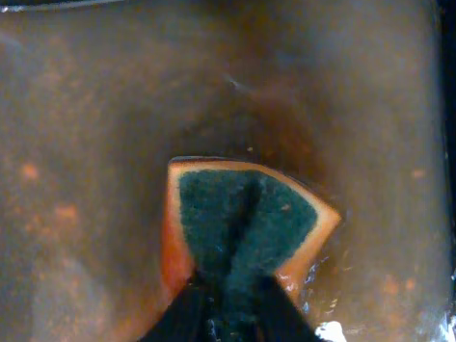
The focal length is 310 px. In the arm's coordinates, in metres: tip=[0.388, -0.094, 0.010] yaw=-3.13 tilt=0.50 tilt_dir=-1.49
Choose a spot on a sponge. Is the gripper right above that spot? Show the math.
Sponge: at (249, 214)
Spot straight below the gripper: (229, 281)
Gap right in the image ≈ 0.005 m
Gap up in the image ≈ 0.022 m
Image right, in the arm's axes = (cos(yaw), sin(yaw)) = (cos(-3.13), sin(-3.13)) = (-1.000, -0.012)
Image up, in the arm's axes = (-sin(yaw), cos(yaw)) = (0.012, -1.000)
Move = gap right × image right + gap up × image up = 0.005 × (-1.000, -0.012) + 0.022 × (0.012, -1.000) = (-0.005, -0.022) m
Goal = tip + move = (0.388, -0.094) + (-0.005, -0.022) = (0.383, -0.116) m
Distance to move = √((-0.005)² + (-0.022)²) = 0.023 m
Lined up (within 0.02 m)? 0.023 ≥ 0.02, so no
